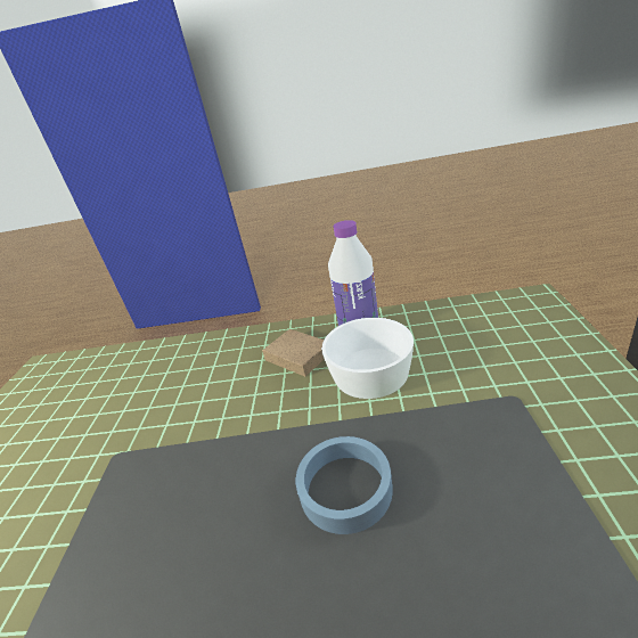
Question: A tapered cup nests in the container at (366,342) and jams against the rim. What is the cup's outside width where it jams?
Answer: about 108 mm

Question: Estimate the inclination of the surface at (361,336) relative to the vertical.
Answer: about 10°

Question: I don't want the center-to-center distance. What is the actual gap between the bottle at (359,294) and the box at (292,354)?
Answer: about 28 mm

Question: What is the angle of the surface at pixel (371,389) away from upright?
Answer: about 11°

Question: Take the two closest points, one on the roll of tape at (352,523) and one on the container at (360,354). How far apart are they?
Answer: about 78 mm

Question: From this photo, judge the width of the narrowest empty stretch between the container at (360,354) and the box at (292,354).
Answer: about 21 mm

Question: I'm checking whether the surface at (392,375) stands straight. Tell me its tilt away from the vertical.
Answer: about 9°

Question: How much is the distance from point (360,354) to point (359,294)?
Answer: about 87 mm

